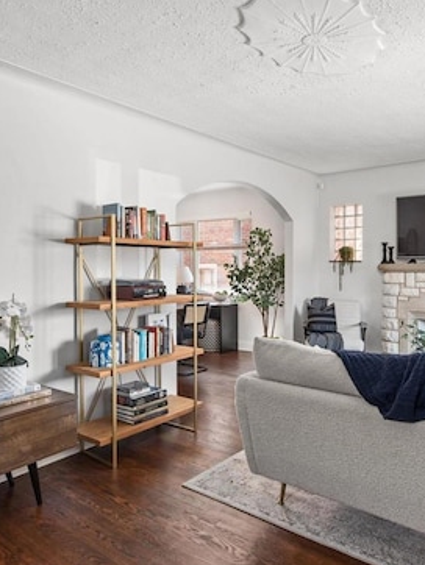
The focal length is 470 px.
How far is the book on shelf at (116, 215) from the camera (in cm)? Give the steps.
Endpoints: (116, 202), (116, 237)
Physical span ≈ 23.7 cm
Apparent span = 237 - 202 = 35 px
Distance from the camera = focal length * physical span / apparent span = 470 * 23.7 / 35 = 318.3 cm
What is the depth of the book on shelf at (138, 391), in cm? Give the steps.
Endpoints: (117, 400), (164, 389)
Physical span ≈ 34.4 cm
Apparent span = sqrt((164 - 117)^2 + (400 - 389)^2) = 48 px
Distance from the camera = focal length * physical span / apparent span = 470 * 34.4 / 48 = 336.8 cm
